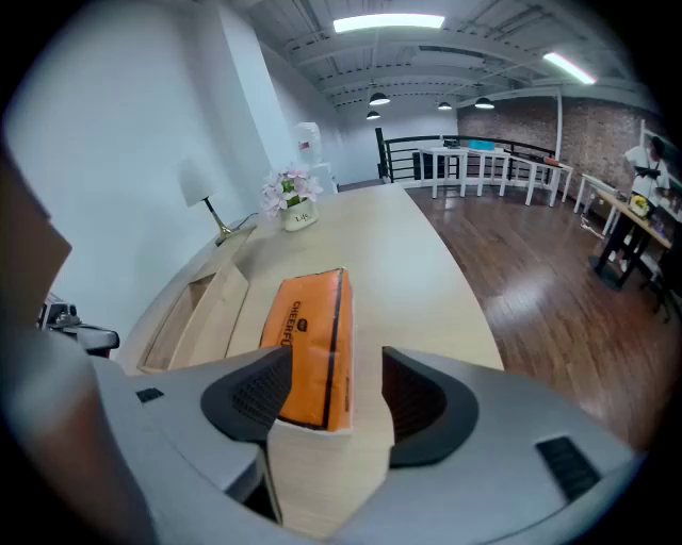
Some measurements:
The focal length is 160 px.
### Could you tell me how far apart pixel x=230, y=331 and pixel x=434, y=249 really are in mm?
395

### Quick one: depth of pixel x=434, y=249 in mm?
278

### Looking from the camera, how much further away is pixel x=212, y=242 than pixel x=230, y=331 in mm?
482

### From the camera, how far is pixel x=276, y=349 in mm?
84

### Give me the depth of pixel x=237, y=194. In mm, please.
962

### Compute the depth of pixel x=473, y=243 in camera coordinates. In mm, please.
1284

